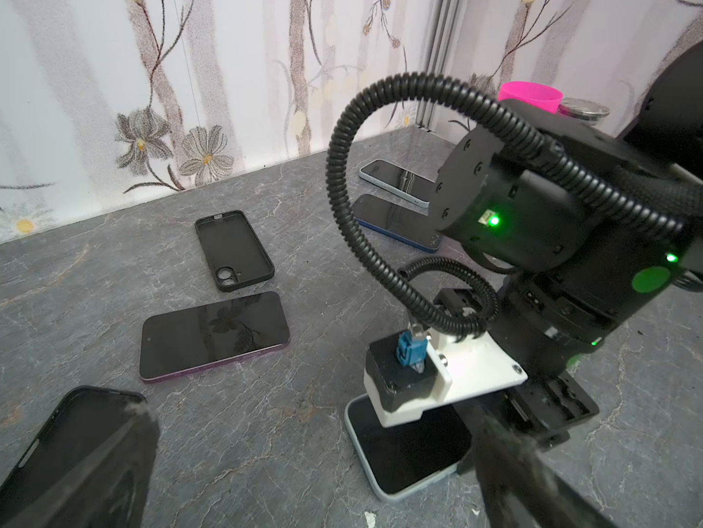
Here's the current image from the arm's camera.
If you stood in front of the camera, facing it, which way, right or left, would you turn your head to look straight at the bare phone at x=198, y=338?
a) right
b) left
a
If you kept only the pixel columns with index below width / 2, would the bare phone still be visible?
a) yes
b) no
a
